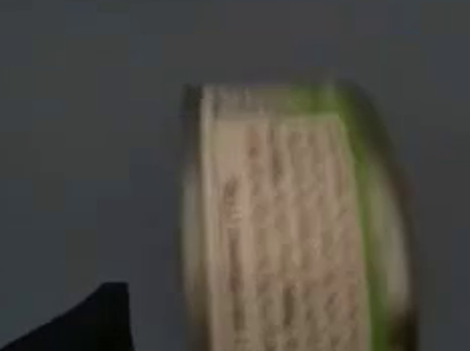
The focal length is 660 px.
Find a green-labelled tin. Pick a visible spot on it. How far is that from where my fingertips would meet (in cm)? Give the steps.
Where the fingertips would meet: pixel (322, 323), depth ~ 11.0 cm
Green-labelled tin: pixel (299, 295), depth ~ 9.4 cm
Ahead = object depth - fingertip depth = 9.4 - 11.0 = -1.6 cm
Right of the fingertips ~ -0.5 cm
Down from the fingertips ~ -0.7 cm
Straight-line distance = sqrt(ahead**2 + right**2 + down**2) = sqrt((-1.6)**2 + (-0.5)**2 + (-0.7)**2) = 1.8 cm
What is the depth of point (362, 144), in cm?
10.3
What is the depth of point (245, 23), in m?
0.176
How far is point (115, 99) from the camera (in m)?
0.176
